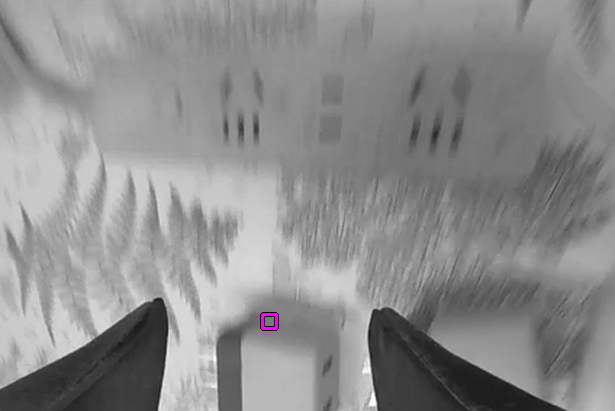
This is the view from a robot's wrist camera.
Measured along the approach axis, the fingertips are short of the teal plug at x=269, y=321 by 5.3cm.
